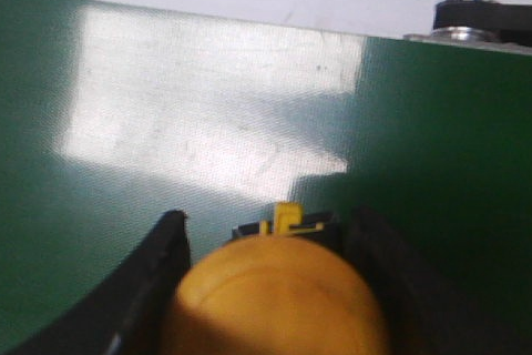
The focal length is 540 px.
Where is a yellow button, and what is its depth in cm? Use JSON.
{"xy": [277, 310], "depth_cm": 8.5}
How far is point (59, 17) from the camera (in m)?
0.205
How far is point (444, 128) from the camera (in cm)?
17.9
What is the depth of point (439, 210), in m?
0.176
